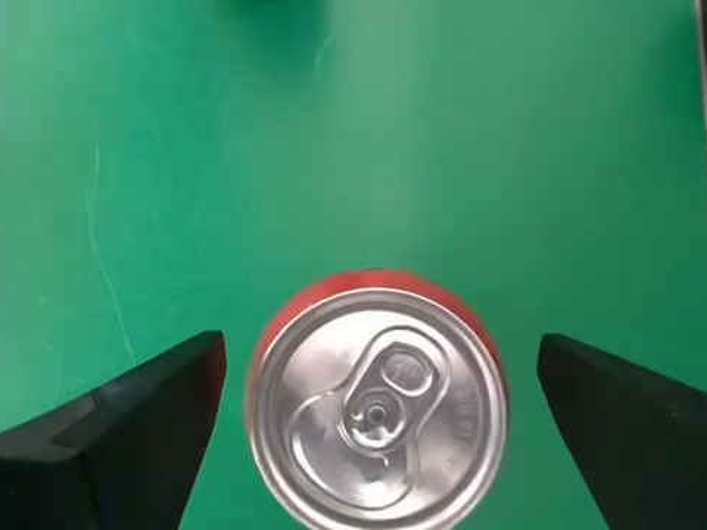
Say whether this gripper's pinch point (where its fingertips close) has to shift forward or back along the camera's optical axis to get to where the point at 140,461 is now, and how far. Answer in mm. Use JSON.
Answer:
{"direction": "back", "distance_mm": 41}

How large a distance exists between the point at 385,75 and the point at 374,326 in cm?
16.7

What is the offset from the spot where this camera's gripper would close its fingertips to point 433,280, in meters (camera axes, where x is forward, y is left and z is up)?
(0.113, -0.030, 0.013)

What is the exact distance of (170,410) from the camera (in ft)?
0.255

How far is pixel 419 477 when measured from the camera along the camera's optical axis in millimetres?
99

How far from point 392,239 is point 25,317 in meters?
0.180

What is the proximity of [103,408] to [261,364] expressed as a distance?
0.127ft

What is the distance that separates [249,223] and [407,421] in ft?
0.491

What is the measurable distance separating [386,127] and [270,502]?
7.20 inches

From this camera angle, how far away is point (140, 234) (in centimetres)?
22.6

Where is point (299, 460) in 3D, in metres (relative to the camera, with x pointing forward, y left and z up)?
(0.100, 0.011, -0.041)

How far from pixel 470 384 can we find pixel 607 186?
0.169m

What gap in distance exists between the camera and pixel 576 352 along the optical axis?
0.094 metres

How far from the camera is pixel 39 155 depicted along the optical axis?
231 millimetres

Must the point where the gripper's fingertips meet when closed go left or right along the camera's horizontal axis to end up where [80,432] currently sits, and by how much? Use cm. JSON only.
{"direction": "left", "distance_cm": 4.2}

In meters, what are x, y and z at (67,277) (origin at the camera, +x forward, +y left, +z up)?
(0.225, 0.138, -0.006)

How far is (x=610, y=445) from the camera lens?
0.273 feet

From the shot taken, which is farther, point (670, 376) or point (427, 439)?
point (670, 376)

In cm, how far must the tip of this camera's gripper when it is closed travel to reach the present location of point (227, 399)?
13.3

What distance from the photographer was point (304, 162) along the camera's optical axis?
22.9 cm

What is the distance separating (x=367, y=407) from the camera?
0.331 ft

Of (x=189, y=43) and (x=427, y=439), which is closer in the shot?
(x=427, y=439)

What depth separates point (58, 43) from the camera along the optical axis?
237mm

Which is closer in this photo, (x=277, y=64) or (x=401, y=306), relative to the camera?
(x=401, y=306)

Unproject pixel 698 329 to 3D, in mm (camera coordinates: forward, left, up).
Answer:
(220, -157, -29)
